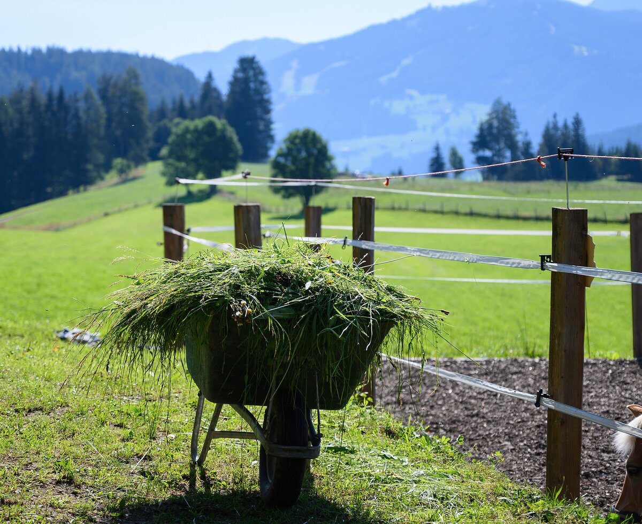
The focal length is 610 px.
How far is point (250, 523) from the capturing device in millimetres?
2850

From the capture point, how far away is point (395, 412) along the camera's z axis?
5.35 metres

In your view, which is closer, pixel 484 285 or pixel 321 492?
pixel 321 492

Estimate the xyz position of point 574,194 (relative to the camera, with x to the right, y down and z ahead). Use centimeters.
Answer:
(2330, -621, 5634)

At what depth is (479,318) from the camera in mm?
15188

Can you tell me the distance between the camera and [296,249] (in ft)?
10.7

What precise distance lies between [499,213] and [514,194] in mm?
13024

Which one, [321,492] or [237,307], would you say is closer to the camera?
[237,307]

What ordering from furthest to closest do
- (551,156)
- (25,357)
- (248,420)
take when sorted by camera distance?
(25,357) → (551,156) → (248,420)

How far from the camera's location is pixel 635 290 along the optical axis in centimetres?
683

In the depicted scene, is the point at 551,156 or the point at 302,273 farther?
the point at 551,156

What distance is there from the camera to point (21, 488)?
2924 mm

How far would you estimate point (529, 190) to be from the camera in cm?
6469

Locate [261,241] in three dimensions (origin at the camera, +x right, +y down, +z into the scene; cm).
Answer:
(-49, -17, 505)

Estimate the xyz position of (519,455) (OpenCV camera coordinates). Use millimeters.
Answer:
(1436, 1398, 4438)

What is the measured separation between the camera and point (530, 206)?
51156mm

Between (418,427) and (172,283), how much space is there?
264 centimetres

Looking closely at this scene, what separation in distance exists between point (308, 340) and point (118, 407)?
2.15 meters

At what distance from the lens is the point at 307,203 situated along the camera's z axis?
59.2 m

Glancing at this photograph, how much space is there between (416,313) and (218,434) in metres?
1.27

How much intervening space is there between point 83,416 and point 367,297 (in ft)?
7.44

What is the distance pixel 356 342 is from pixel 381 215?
45743 millimetres

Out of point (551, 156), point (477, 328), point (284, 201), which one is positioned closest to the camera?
point (551, 156)
